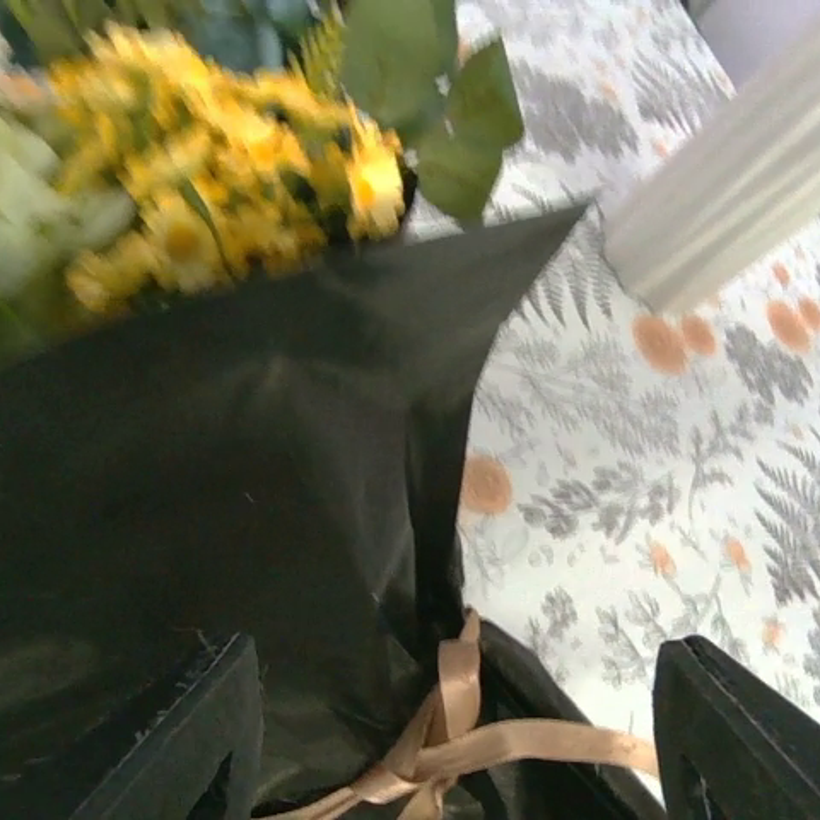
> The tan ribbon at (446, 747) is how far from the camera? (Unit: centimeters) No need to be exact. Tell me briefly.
The distance from the camera to the tan ribbon at (446, 747) is 20 centimeters.
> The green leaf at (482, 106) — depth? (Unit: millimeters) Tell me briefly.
The green leaf at (482, 106) has a depth from the camera of 249 millimeters.
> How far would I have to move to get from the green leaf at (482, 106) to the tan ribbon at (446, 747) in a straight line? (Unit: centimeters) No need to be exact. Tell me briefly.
From the green leaf at (482, 106) to the tan ribbon at (446, 747) it is 20 centimeters.
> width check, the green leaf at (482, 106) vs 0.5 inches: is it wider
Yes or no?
Yes
